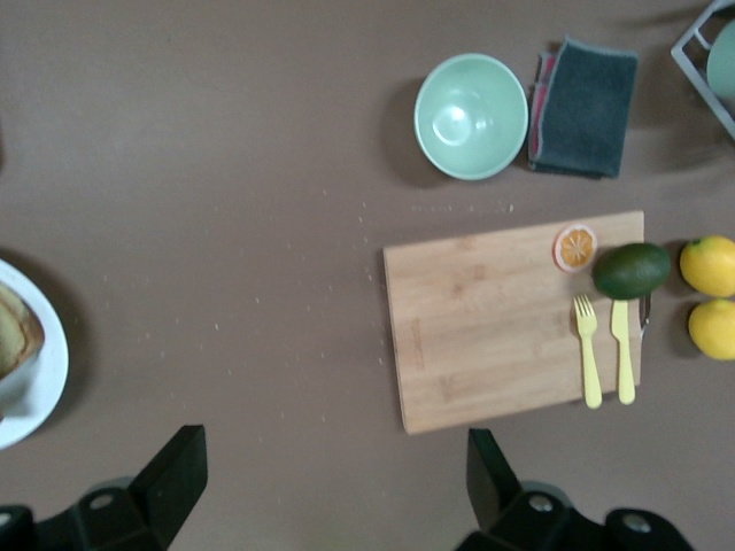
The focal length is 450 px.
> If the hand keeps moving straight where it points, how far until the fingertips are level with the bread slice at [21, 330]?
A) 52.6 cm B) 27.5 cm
B
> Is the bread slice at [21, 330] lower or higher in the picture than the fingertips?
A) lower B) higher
B
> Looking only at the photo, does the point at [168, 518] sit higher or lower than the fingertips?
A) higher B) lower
B
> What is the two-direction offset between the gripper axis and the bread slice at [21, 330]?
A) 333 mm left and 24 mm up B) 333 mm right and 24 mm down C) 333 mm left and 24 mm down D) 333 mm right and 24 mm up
C
